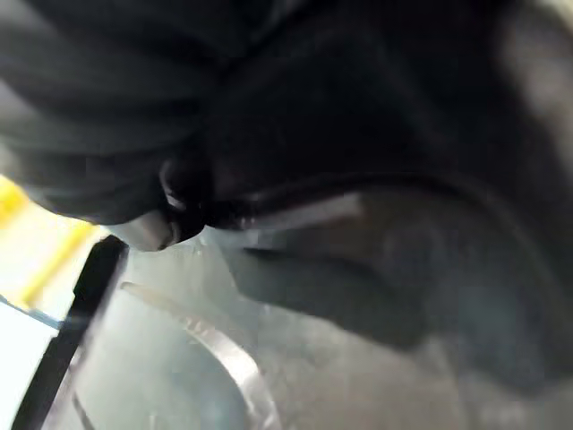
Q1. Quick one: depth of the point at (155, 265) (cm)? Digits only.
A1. 15.6

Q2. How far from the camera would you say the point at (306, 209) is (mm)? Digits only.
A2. 99

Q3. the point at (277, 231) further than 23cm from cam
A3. No.

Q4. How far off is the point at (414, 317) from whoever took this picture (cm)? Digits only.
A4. 7.8

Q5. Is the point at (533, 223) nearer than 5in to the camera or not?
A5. Yes.

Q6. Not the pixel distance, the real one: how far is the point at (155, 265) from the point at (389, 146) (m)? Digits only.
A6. 0.130

